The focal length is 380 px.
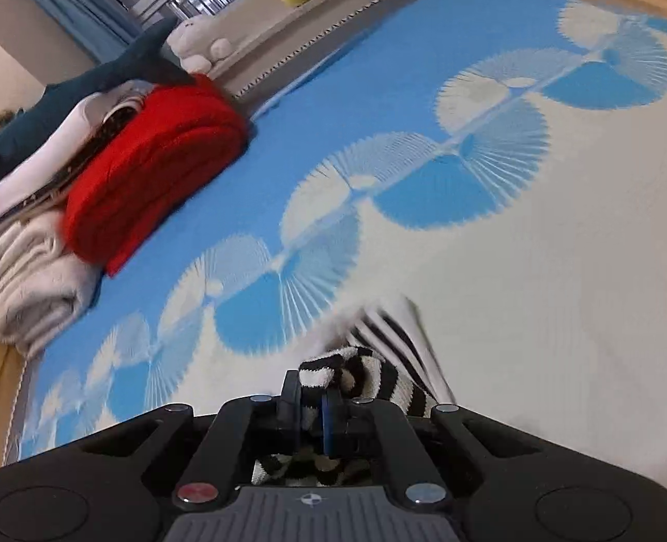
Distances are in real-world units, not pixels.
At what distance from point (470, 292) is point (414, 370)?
0.316 feet

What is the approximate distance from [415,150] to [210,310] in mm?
416

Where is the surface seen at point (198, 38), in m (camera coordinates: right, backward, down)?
(-0.481, -1.177, -0.864)

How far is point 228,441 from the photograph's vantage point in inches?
2.84

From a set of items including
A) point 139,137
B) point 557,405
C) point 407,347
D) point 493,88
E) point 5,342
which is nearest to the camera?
point 557,405

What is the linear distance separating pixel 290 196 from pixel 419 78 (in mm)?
346

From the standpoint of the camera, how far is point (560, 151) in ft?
1.311

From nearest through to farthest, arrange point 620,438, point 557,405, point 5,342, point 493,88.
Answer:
point 620,438 → point 557,405 → point 493,88 → point 5,342

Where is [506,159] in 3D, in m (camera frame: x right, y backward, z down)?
(0.221, -0.445, -0.144)

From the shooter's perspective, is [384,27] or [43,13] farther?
[43,13]

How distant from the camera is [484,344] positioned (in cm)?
33.4

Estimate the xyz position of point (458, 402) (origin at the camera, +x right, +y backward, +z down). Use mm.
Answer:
(112, -317, 115)

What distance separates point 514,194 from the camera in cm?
40.8

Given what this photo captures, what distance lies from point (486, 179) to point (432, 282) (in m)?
0.154

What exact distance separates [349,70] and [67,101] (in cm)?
82.3

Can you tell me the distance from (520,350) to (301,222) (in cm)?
40.3

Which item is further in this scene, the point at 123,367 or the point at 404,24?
the point at 404,24

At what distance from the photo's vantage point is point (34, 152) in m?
0.900

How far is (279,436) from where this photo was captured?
0.291 ft

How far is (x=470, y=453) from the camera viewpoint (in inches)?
2.62

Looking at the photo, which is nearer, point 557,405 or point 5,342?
point 557,405

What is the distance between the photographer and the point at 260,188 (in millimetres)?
768

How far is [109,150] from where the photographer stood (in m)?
0.864
